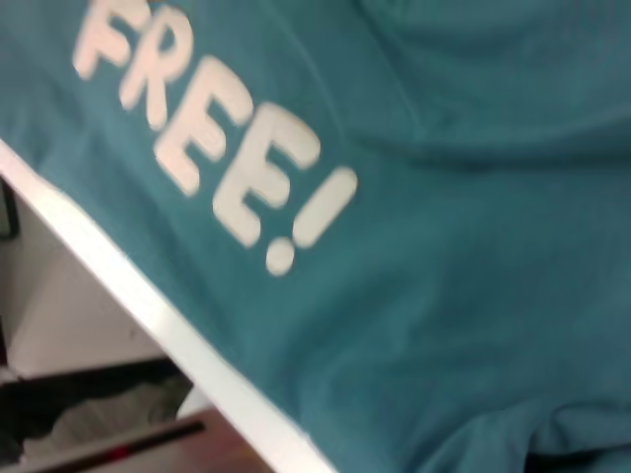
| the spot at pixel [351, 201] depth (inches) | 10.0 |
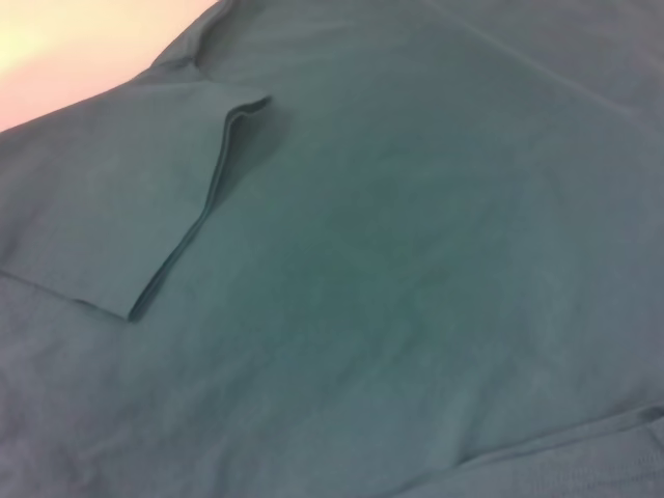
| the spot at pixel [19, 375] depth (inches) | 12.7 |
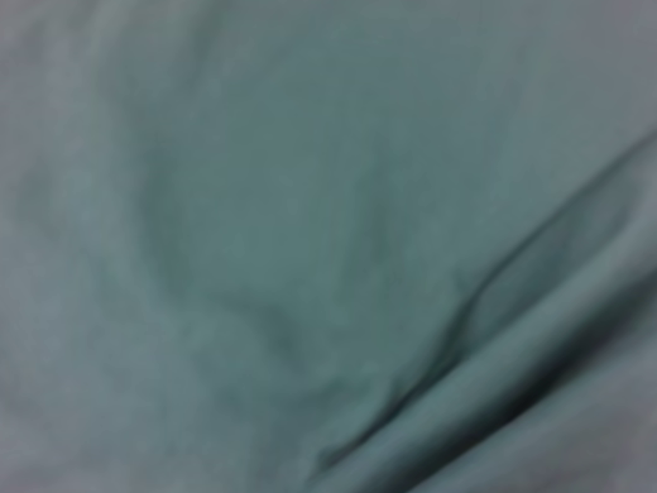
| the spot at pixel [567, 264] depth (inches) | 7.9 |
